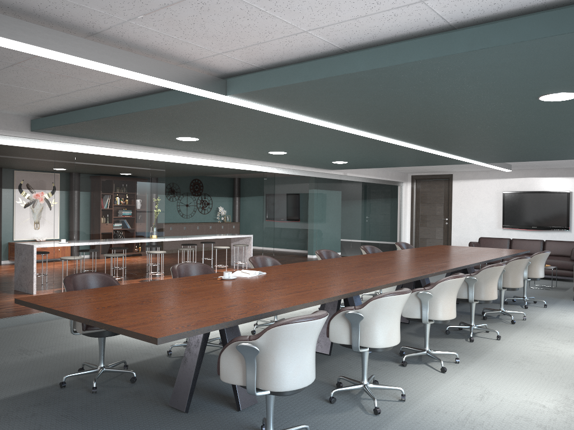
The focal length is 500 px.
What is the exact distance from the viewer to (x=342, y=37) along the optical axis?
2.67m

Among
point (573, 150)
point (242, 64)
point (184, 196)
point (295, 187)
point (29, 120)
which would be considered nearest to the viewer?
point (242, 64)

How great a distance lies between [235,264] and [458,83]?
839 cm

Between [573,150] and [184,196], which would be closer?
[573,150]

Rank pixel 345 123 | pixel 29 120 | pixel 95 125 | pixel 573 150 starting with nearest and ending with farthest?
pixel 345 123 → pixel 95 125 → pixel 29 120 → pixel 573 150

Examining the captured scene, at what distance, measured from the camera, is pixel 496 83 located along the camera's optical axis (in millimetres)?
2961

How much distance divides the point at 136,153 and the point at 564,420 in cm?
528

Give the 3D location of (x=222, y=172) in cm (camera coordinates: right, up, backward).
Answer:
(-140, 92, -1084)

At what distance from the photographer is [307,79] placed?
297cm

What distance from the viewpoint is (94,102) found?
4.43 m

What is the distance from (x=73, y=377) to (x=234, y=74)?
98.3 inches

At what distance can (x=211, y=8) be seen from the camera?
7.55 feet

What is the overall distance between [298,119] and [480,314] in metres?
3.61

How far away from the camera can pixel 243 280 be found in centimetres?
386

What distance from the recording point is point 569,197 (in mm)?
10100

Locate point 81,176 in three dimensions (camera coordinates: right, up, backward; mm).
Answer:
(-2378, 451, -5754)

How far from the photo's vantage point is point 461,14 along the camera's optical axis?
234cm

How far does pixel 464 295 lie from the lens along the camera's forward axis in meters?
4.92

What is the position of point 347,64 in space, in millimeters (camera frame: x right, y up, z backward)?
(342, 849, -2795)

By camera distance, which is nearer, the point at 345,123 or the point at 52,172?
the point at 345,123

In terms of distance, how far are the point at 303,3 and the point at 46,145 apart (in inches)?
164

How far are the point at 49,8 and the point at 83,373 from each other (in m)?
2.41

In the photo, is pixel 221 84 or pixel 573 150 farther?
pixel 573 150
